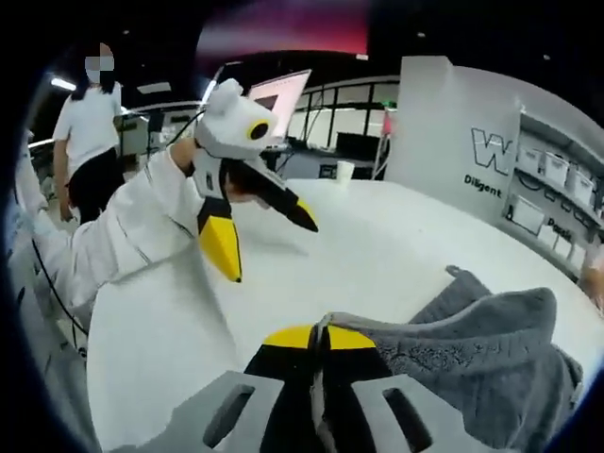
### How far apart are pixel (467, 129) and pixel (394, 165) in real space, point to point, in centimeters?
122.9 cm

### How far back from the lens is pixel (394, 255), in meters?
0.294 m

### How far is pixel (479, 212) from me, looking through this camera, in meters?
1.812 m

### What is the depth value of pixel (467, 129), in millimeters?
1683 mm

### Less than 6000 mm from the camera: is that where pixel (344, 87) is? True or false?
True

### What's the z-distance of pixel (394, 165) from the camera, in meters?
2.581 m

